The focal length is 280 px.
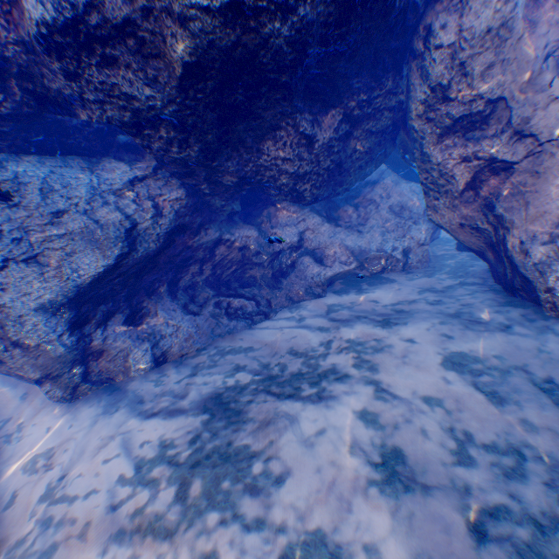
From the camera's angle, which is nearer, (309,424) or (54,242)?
(309,424)

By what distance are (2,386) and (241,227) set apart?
539 centimetres

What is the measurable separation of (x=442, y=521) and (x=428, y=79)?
5059 millimetres

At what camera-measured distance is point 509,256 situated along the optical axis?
412 cm

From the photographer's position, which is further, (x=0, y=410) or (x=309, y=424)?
(x=0, y=410)

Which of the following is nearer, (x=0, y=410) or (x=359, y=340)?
(x=359, y=340)

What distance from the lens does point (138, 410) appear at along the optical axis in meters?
3.77

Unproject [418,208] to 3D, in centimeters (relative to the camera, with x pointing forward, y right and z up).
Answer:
(688, 343, 175)

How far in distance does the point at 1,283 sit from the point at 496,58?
7190mm

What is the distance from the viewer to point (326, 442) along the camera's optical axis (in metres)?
2.60

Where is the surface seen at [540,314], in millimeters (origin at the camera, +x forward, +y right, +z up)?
(3730, 3480, -472)

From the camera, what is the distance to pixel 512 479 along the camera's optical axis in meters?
2.19

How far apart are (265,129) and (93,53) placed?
221cm

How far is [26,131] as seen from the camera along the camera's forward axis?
379 centimetres

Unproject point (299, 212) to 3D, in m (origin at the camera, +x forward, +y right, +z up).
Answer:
(6.53, 0.46, 1.56)

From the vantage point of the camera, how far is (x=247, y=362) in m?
4.18

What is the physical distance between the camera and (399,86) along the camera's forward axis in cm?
470

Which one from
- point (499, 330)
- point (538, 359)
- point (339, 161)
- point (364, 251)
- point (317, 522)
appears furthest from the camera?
point (364, 251)

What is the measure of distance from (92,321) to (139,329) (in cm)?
71

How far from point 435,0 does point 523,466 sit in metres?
5.47

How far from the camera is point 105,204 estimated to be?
14.1 feet

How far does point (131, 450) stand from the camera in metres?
3.14

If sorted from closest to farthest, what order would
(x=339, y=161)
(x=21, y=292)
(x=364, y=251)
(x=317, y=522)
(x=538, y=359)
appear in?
1. (x=317, y=522)
2. (x=538, y=359)
3. (x=21, y=292)
4. (x=339, y=161)
5. (x=364, y=251)
